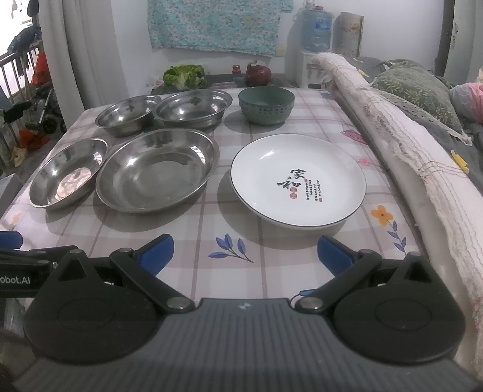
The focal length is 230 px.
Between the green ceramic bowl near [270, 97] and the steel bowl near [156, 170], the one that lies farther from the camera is the green ceramic bowl.
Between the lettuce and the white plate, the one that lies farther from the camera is the lettuce.
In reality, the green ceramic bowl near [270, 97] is 0.104 m wide.
